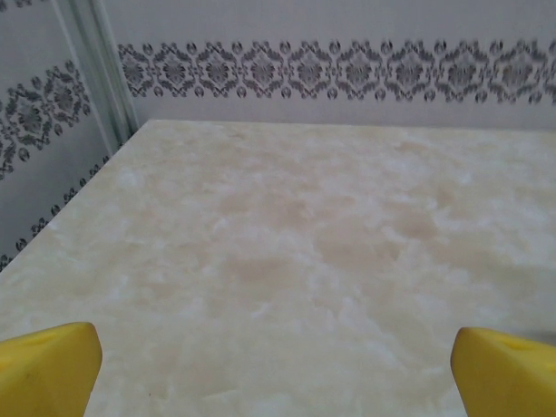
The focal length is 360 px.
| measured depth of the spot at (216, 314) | 0.26 meters |
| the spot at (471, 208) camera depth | 0.34 meters |
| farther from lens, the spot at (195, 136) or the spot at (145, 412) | the spot at (195, 136) |
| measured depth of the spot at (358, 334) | 0.24 meters |
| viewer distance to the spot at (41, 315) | 0.26 meters |
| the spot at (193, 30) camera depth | 0.44 meters |
